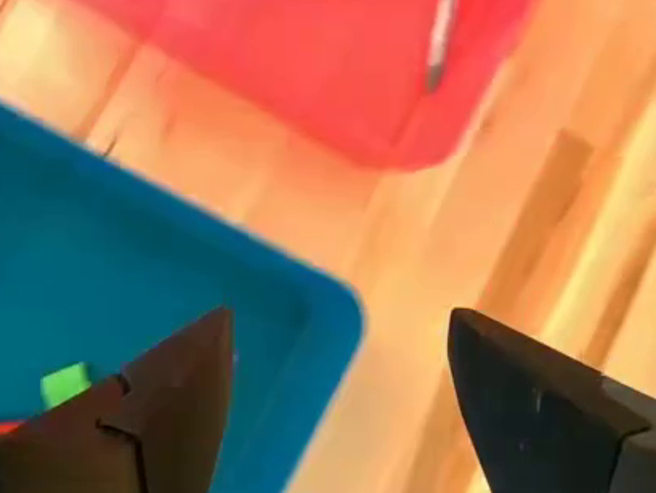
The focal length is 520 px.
Determine whether the spot at pixel (379, 167) is positioned farther from the camera than the spot at pixel (531, 466).
Answer:
Yes.
Determine whether the spot at pixel (299, 81) is positioned at a distance of less than 10 cm from the camera.
Answer:
No.
Tell me the distance between the camera and the spot at pixel (635, 228). In cm, please.
Answer:
Roughly 31.5 cm.
